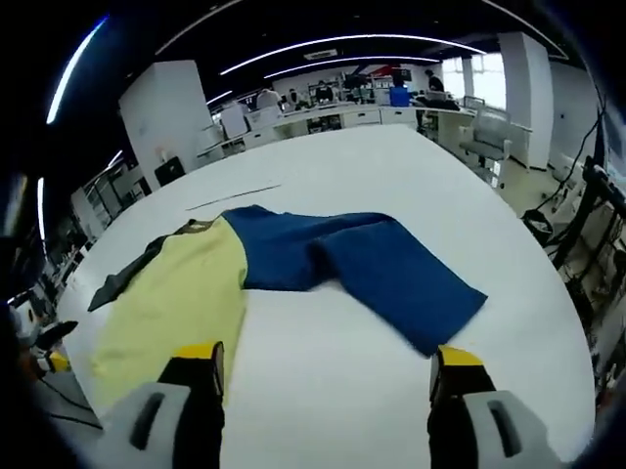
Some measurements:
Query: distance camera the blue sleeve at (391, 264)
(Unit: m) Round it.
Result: About 0.20 metres
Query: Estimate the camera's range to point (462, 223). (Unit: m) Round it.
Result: About 0.23 metres
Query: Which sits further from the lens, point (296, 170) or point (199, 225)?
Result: Point (296, 170)
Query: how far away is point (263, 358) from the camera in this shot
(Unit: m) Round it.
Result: About 0.16 metres
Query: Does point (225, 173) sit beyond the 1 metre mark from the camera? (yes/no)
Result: No
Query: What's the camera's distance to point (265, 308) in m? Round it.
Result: About 0.20 metres
